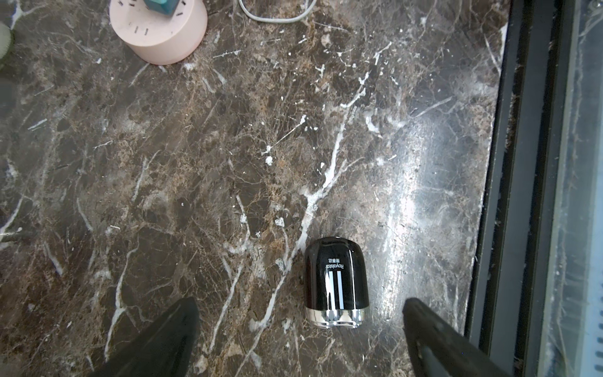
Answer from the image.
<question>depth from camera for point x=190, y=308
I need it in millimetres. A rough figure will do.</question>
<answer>90 millimeters</answer>
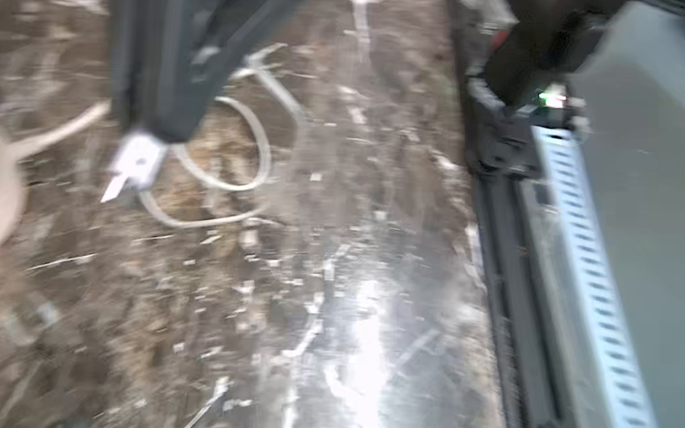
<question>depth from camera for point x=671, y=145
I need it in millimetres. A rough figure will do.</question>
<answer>569 millimeters</answer>
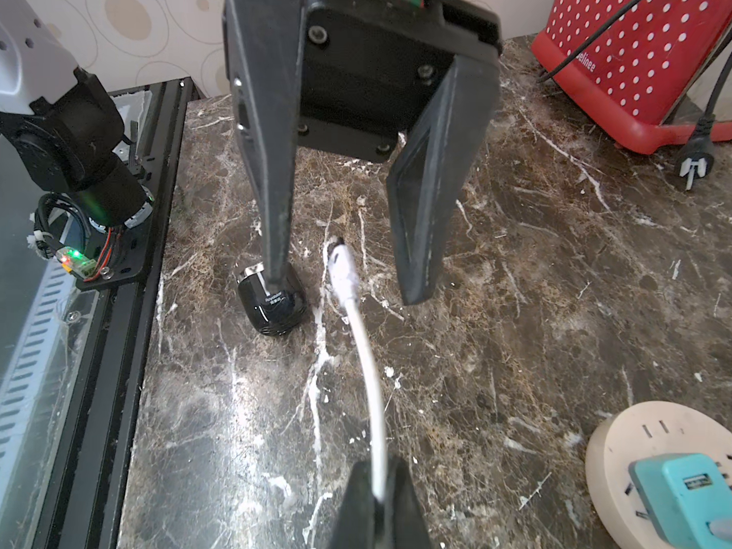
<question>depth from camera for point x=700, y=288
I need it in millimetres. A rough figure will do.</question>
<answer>308 millimeters</answer>
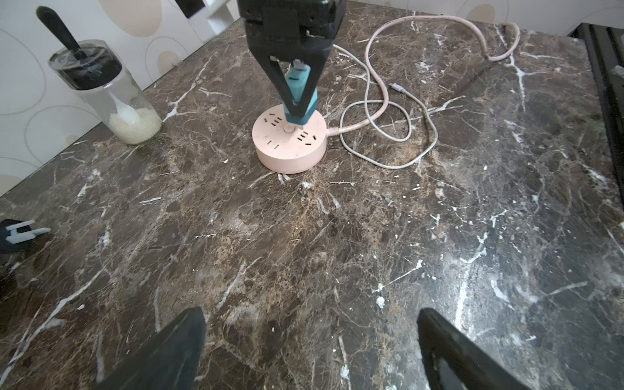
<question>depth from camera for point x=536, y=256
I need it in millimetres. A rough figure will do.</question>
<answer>227 millimeters</answer>
